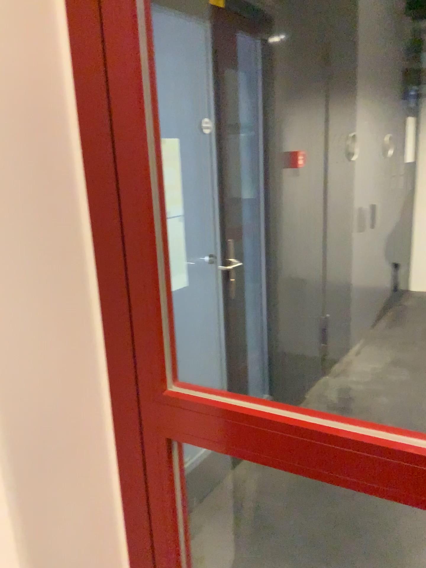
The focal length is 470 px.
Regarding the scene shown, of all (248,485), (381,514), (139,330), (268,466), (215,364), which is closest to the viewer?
(268,466)

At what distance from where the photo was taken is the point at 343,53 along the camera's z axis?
119 inches

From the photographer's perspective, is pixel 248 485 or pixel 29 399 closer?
pixel 29 399

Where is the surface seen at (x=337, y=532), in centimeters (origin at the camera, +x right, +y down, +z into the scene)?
(52, 105, 194)

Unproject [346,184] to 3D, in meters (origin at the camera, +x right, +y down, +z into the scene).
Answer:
(0.88, -0.61, 3.09)

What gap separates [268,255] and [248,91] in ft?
2.94

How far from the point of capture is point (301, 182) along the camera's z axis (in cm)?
261

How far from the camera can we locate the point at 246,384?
8.35 feet

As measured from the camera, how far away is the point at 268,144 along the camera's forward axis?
252 centimetres

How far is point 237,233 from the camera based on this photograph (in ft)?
7.28

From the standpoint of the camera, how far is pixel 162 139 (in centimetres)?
119

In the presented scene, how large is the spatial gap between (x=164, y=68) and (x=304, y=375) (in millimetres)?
2122

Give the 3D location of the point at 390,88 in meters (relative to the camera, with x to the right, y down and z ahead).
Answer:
(1.36, -1.44, 3.60)

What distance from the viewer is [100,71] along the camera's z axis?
2.53 feet

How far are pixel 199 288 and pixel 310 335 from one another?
1557mm

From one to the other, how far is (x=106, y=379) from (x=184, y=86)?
89cm

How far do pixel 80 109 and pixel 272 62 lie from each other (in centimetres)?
190

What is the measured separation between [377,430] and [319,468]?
0.36ft

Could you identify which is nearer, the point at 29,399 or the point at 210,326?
the point at 29,399

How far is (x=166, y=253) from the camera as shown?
868mm

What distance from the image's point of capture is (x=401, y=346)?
375 centimetres

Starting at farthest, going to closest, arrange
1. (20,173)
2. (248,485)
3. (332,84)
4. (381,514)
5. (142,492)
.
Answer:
(332,84) > (381,514) > (248,485) > (142,492) > (20,173)

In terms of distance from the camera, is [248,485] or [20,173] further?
[248,485]
